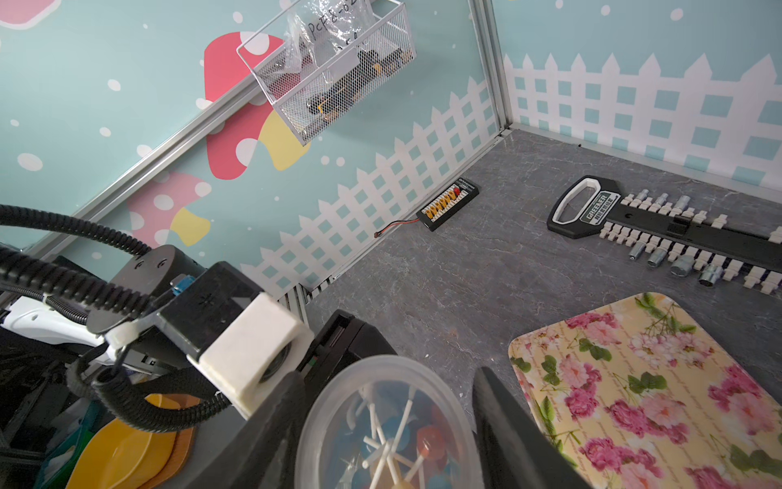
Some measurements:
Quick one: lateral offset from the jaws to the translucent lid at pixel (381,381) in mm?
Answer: left 2
